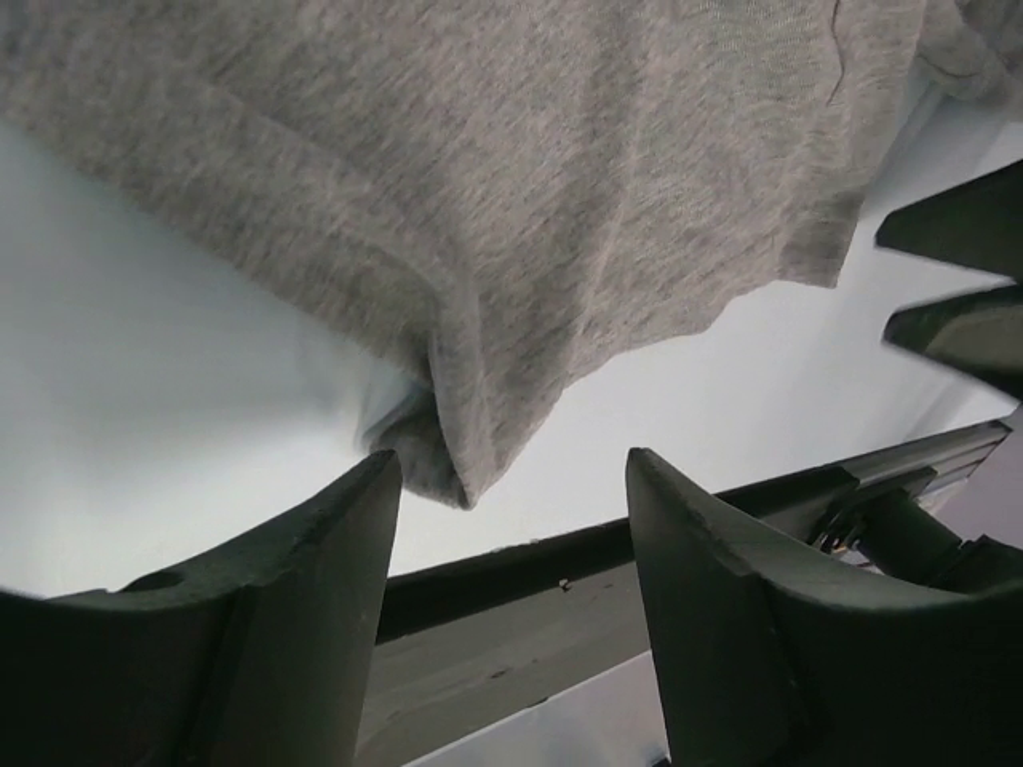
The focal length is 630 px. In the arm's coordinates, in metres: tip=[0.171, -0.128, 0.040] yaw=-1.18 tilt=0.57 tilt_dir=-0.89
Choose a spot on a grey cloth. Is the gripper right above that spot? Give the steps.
Grey cloth: at (517, 192)
Spot straight below the gripper: (467, 410)
Offset right in the picture ≈ 0.021 m
Offset up in the picture ≈ 0.051 m
Picture right, in the arm's axes = (cos(yaw), sin(yaw)) = (cos(-1.18), sin(-1.18)) = (0.381, -0.925)
Picture up, in the arm's axes = (-sin(yaw), cos(yaw)) = (0.925, 0.381)
Move = offset right · picture right + offset up · picture up = 0.021 · (0.381, -0.925) + 0.051 · (0.925, 0.381) = (0.055, 0.000) m
Target = tip + move = (0.171, -0.128) + (0.055, 0.000) = (0.226, -0.128) m
Length of the move = √(0.055² + 0.000²) = 0.055 m
Lined up (within 0.02 m)? 0.055 ≥ 0.02, so no
